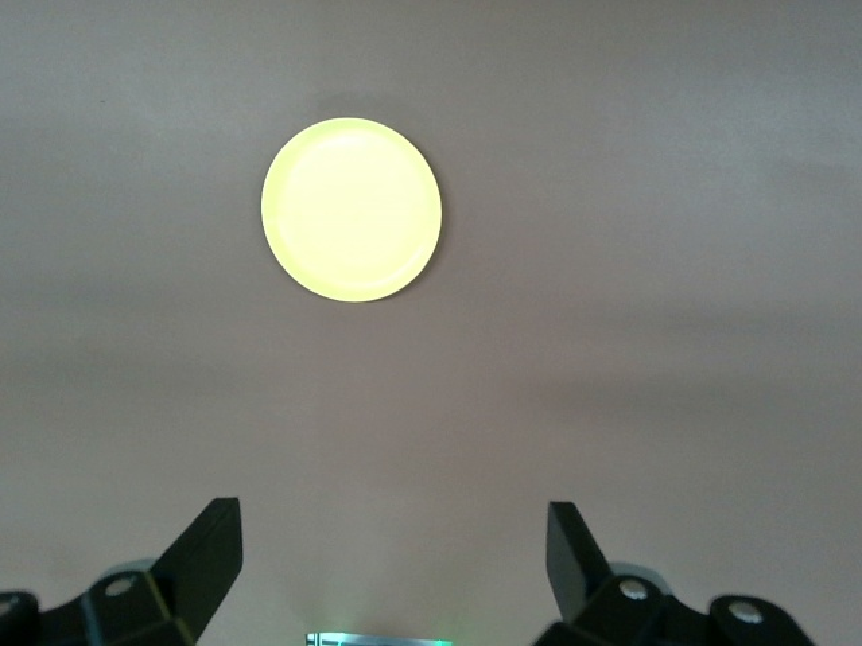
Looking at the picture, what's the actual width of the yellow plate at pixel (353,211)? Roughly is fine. 186mm.
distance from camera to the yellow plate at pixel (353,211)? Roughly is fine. 544mm.
